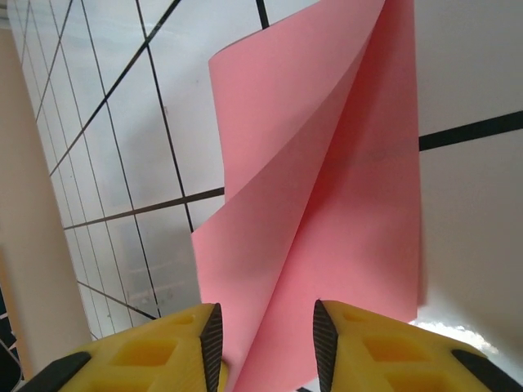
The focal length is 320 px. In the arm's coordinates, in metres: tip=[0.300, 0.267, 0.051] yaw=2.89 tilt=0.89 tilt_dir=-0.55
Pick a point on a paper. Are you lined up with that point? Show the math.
Paper: at (316, 222)
Where the gripper would land if it went straight down: (348, 276)
Gap right in the image: about -0.015 m
Gap up in the image: about 0.017 m
Image right, in the arm's axes = (cos(yaw), sin(yaw)) = (cos(2.89), sin(2.89)) = (-0.969, 0.249)
Image up, in the arm's axes = (-sin(yaw), cos(yaw)) = (-0.249, -0.969)
Move = gap right * image right + gap up * image up = -0.015 * (-0.969, 0.249) + 0.017 * (-0.249, -0.969) = (0.010, -0.020) m
Goal = tip + move = (0.300, 0.267) + (0.010, -0.020) = (0.310, 0.247) m
Distance to move = sqrt(0.010^2 + (-0.020)^2) = 0.022 m
Lined up (within 0.02 m)? 0.022 >= 0.02, so no
